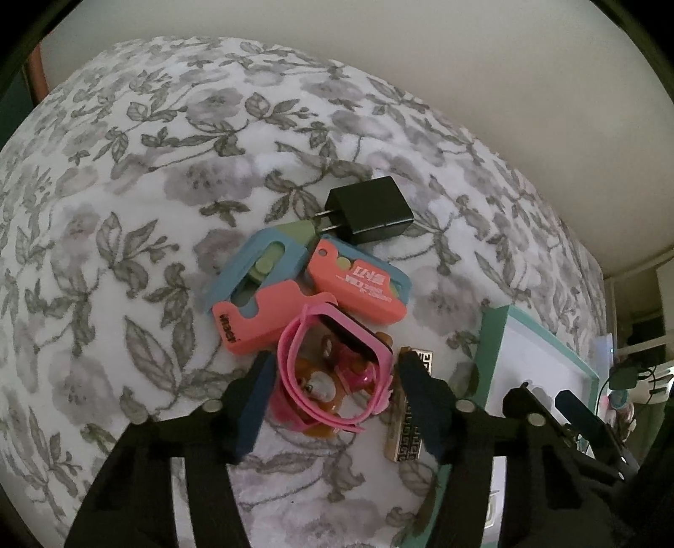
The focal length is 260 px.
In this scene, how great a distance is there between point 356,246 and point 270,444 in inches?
5.92

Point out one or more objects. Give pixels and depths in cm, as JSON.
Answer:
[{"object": "white floral blanket", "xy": [127, 211], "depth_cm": 14.6}]

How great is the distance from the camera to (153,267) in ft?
0.480

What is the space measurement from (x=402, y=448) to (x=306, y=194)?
19.7cm

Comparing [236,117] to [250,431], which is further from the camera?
[236,117]

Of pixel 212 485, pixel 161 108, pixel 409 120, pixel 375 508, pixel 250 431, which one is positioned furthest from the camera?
pixel 409 120

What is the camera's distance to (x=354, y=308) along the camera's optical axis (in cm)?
16.2

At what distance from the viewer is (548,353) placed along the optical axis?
22.2 centimetres

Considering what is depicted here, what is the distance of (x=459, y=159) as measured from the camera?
0.265 metres

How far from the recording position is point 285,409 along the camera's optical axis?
11.7cm

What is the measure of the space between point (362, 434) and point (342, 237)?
0.446 feet

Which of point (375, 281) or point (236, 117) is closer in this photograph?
point (375, 281)

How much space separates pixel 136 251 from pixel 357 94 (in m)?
0.293

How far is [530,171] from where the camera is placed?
13.11 inches

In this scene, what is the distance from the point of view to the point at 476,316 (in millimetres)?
207

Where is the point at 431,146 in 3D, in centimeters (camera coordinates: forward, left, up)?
(25.6, -11.1, 16.7)

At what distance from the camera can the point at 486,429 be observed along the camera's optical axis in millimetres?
62

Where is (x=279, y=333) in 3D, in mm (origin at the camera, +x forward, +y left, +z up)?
(143, 32, -25)
